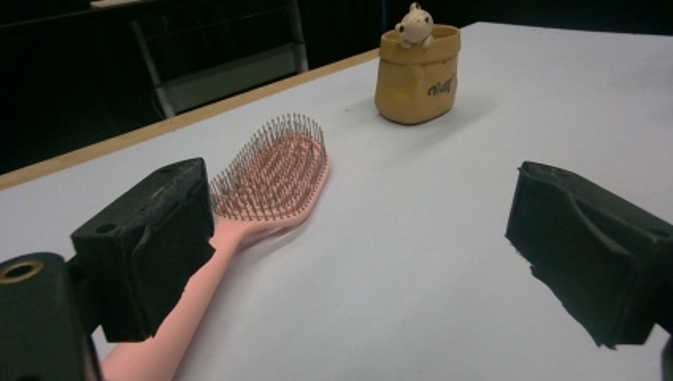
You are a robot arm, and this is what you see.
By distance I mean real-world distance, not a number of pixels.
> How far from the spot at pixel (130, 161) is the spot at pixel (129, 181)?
About 4.3 cm, straight-line.
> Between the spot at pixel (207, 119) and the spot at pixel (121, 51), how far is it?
approx 127.3 cm
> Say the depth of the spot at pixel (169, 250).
The depth is 7.6 cm.
